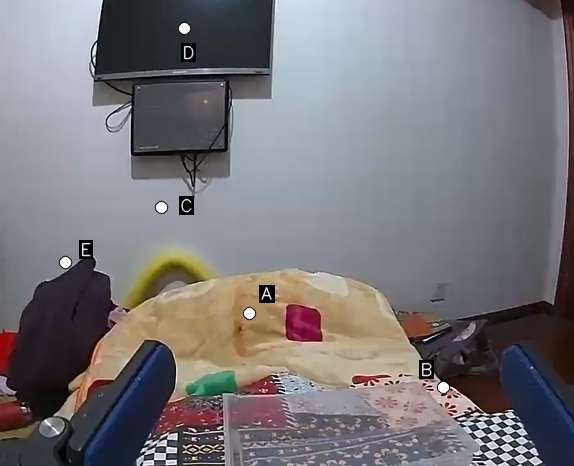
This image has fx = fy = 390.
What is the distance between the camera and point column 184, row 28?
4.5 feet.
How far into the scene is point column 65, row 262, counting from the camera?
5.0 feet.
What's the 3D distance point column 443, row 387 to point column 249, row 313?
1.4 feet.
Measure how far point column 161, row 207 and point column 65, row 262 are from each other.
1.7 feet.
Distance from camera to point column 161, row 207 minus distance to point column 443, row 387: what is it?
3.0 feet.
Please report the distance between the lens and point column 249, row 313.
2.8 feet.
